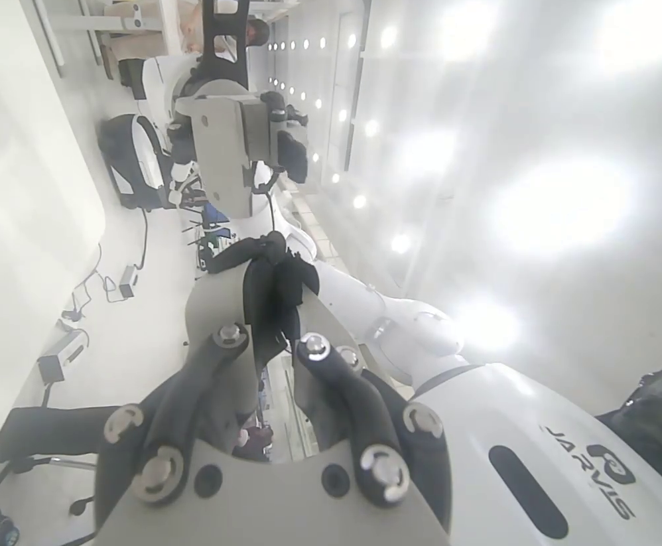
Quick one: depth of the point at (485, 36)? Answer in a sentence.
The distance between the lens and the point at (485, 36) is 3.88 metres.
Length of the straight line joining the point at (511, 41) and the point at (596, 488)? Answer in a sentence.
A straight line from the point at (511, 41) to the point at (596, 488) would be 4.73 metres long.
how far apart the point at (485, 36) and the point at (70, 109)
Answer in a sentence.
The estimated distance from the point at (70, 109) to the point at (485, 36) is 4.49 metres.
Estimate the camera's range to the point at (70, 109). Answer in a sentence.
The point at (70, 109) is at a depth of 1.51 metres.
What's the spatial distance between the point at (621, 219) and the point at (25, 290)? Answer in a sentence.
Between the point at (621, 219) and the point at (25, 290), the distance is 4.29 metres.
How far is the point at (25, 290) from where the picture was taken? Answer in a sentence.
The point at (25, 290) lies at roughly 0.29 metres from the camera.
How far away does the point at (596, 488) sit from the point where this was shot? Answer in a sentence.
The distance from the camera to the point at (596, 488) is 0.29 metres.
